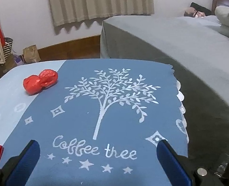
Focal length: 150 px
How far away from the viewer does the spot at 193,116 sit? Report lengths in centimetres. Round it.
roughly 54 centimetres
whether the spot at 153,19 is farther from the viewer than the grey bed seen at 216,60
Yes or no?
yes
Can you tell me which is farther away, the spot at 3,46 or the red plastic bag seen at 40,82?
the spot at 3,46
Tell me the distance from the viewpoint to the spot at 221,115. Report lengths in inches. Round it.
roughly 15 inches
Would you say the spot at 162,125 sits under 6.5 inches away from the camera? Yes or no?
no
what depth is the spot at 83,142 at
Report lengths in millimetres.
roughly 210 millimetres
